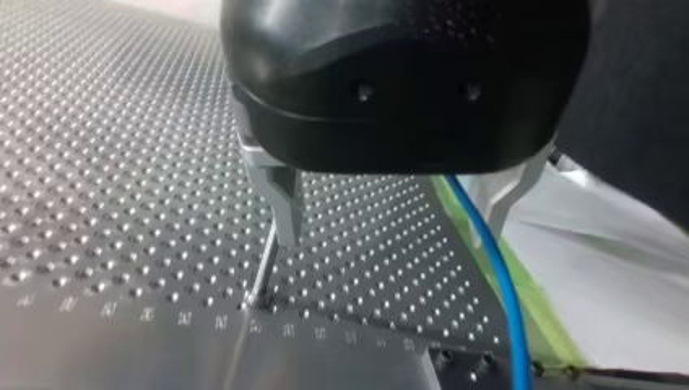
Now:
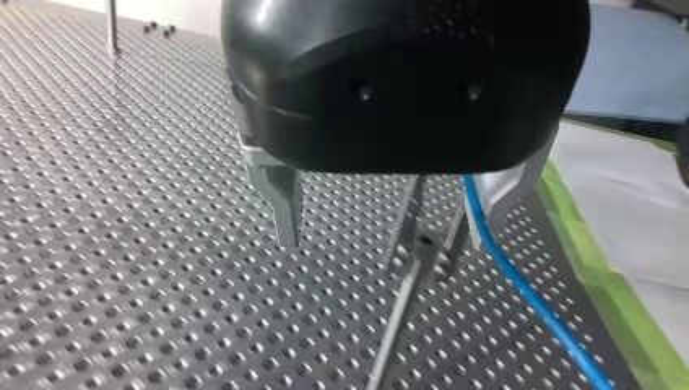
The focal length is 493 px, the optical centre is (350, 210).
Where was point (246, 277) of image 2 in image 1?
[138, 197]
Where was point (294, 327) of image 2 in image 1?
[188, 238]
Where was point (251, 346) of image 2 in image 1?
[144, 251]
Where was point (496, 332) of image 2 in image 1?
[376, 248]
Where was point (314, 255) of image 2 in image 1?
[208, 184]
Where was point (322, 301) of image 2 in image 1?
[216, 219]
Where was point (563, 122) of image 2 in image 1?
hidden
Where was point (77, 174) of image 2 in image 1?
out of view
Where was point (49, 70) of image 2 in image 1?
out of view
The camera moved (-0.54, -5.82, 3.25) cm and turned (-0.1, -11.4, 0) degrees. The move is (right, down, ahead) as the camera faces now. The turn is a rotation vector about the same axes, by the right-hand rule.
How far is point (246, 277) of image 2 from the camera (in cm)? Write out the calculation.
In image 1: (138, 197)
Lens distortion: small
Corrected for the turn = (138, 197) rotated by (0.1, 11.4, 0) degrees = (246, 197)
Shift in y = 197 − 277 = -80 px
Pixels from centre = 197 − 210 = -13 px
Depth = (focal length × move down − pixels from centre × move ahead) / shift = (493 × (-5.82) − (-13) × 3.25) / (-80) = (-2869.26 − (-42.25)) / (-80) = -2827.01 / (-80) = 35.3 cm
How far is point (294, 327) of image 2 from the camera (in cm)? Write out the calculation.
In image 1: (188, 238)
Lens distortion: small
Corrected for the turn = (188, 238) rotated by (0.1, 11.4, 0) degrees = (291, 236)
Shift in y = 236 − 327 = -91 px
Pixels from centre = 236 − 210 = 26 px
Depth = (focal length × move down − pixels from centre × move ahead) / shift = (493 × (-5.82) − 26 × 3.25) / (-91) = (-2869.26 − 84.5) / (-91) = -2953.76 / (-91) = 32.5 cm
